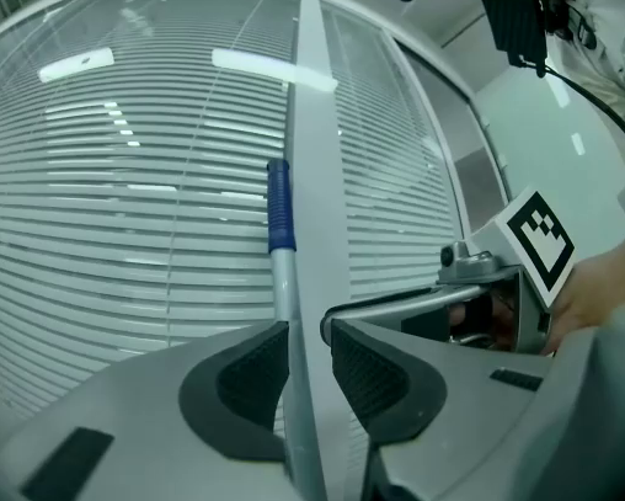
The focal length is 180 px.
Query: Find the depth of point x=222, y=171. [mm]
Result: Around 223 mm.
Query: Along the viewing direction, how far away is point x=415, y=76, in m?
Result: Around 0.525 m.
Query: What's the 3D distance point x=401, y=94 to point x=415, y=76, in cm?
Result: Around 27.0 cm.
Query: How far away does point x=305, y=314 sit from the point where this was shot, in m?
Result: Around 0.235 m.
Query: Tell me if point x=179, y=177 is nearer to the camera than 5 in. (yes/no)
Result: No.
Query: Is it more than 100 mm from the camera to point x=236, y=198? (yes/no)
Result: Yes.
